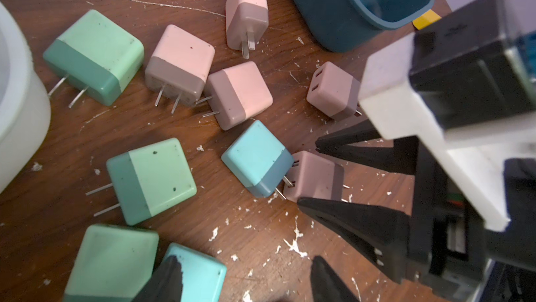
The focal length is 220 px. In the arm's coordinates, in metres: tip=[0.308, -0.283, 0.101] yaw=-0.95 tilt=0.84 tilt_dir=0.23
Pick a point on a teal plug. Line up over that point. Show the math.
Teal plug: pixel (200, 275)
Where the gripper would land: (201, 237)
Gap right in the picture ≈ -0.005 m
Gap up in the picture ≈ -0.017 m
Picture right, in the arm's axes = (cos(yaw), sin(yaw)) = (cos(-0.95), sin(-0.95)) = (0.582, -0.813)
Picture up, in the arm's axes = (-sin(yaw), cos(yaw)) = (0.813, 0.582)
Move = gap right × picture right + gap up × picture up = -0.005 × (0.582, -0.813) + (-0.017) × (0.813, 0.582) = (-0.017, -0.006) m
New position = tip + move = (0.308, -0.283) + (-0.017, -0.006) = (0.291, -0.289) m
Length of the move = √((-0.017)² + (-0.006)²) = 0.018 m
Lined up before the move (within 0.02 m)? 0.018 < 0.02, so yes
